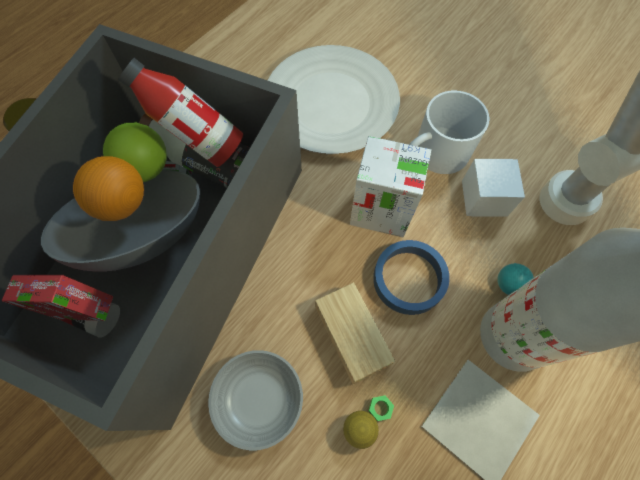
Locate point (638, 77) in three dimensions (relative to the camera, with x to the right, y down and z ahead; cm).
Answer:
(31.7, -16.2, 44.0)

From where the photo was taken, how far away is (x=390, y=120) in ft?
2.189

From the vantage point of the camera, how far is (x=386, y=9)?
781 mm

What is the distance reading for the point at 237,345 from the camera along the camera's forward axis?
1.815ft

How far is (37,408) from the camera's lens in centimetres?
125.1

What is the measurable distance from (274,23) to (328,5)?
0.104 meters

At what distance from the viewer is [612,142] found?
0.493 m

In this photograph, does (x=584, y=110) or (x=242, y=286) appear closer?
(x=242, y=286)

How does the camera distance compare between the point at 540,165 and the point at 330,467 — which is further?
the point at 540,165

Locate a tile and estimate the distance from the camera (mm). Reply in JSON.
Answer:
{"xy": [480, 422], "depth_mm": 514}

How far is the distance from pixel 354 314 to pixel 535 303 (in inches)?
7.96

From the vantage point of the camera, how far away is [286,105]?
19.16 inches

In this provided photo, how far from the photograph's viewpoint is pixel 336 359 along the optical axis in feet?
1.794

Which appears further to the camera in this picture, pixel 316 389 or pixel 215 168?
pixel 215 168

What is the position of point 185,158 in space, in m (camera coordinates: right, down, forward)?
(-0.175, -0.106, 0.577)

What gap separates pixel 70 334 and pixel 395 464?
425 millimetres

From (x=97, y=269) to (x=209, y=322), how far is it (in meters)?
0.131

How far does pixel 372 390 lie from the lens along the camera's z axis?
20.97 inches
